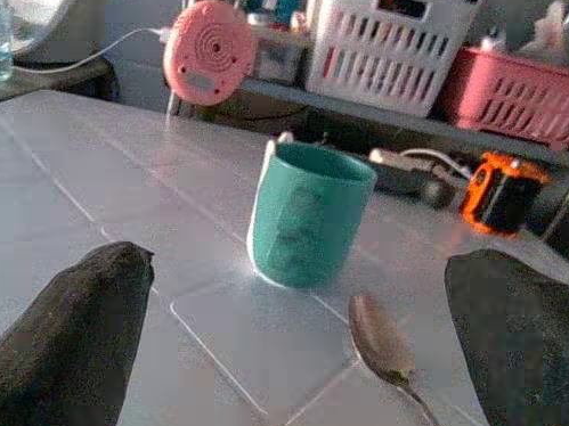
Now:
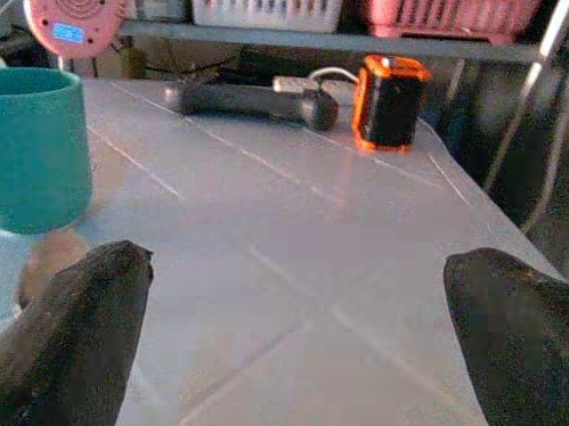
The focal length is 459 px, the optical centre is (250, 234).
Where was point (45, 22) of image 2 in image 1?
[183, 69]
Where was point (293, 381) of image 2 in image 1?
out of view
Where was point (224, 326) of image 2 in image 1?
hidden
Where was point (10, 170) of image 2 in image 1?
[324, 238]
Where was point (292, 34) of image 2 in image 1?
[389, 113]
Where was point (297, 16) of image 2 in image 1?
[398, 99]
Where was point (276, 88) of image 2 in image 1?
[377, 159]
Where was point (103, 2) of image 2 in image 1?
[234, 60]
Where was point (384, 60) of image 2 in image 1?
[513, 163]
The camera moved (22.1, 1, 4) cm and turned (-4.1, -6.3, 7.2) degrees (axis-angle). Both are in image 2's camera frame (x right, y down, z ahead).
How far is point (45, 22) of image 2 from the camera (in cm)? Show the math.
Match in image 1: (183, 69)
Lens distortion: small
Without the rotation = (183, 69) rotated by (4.1, 6.3, -7.2) degrees = (210, 40)
Disparity in x = 210 - 45 = 165 px
Pixels from centre = 210 - 250 = -40 px
Depth = (focal length · move right - pixels from centre · move ahead) / disparity = (459 · 22.1 - (-40) · 4) / 165 = (10143.9 - (-160)) / 165 = 10303.9 / 165 = 62.4 cm
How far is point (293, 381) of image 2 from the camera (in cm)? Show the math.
Match in image 1: out of view, so can't triangulate
Depth by eye ≈ 21.0 cm
